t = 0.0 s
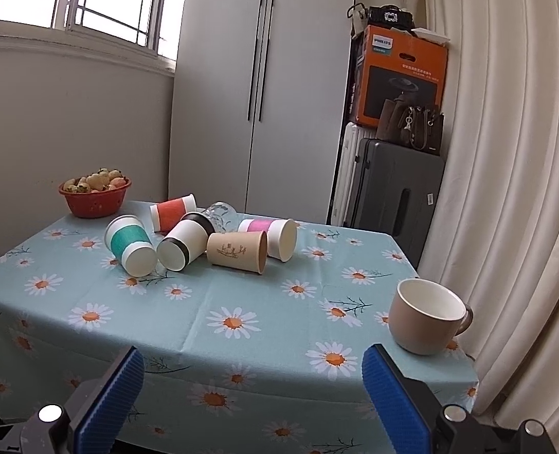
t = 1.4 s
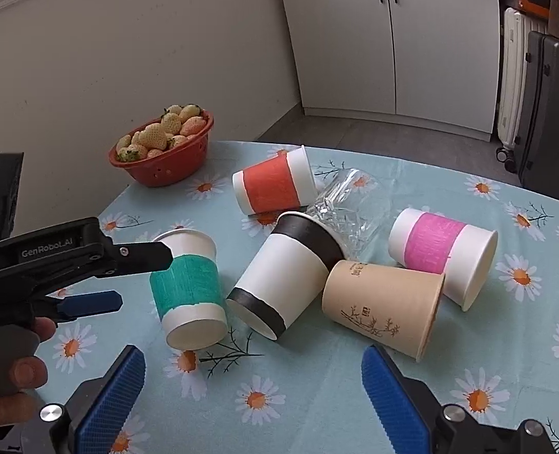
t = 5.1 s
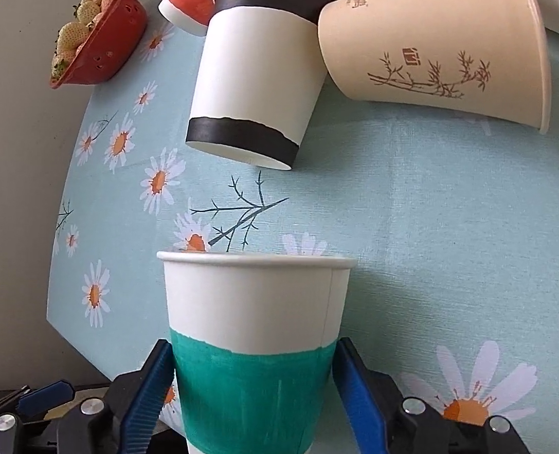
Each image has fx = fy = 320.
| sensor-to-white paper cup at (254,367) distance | 3.4 in. |
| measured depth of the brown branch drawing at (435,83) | 3.8 in. |
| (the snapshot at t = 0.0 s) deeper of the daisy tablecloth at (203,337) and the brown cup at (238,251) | The brown cup. |
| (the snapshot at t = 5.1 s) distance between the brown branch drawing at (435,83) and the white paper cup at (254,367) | 4.5 in. |
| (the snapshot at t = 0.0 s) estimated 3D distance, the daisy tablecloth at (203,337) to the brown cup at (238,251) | 6.6 in. |
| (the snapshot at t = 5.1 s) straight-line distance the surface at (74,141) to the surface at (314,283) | 29.0 in. |
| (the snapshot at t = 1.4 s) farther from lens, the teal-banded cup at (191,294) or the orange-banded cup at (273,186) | The orange-banded cup. |
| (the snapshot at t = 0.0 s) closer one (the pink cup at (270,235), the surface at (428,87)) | The pink cup at (270,235). |
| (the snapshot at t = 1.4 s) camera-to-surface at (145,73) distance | 30.9 in. |
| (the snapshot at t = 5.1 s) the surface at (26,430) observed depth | 2.0 in. |
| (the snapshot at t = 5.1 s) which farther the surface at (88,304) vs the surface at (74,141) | The surface at (74,141). |
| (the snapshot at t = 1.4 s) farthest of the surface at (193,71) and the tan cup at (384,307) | The surface at (193,71). |
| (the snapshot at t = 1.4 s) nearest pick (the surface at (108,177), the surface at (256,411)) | The surface at (256,411). |
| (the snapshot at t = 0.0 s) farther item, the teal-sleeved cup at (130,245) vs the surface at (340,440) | The teal-sleeved cup at (130,245). |
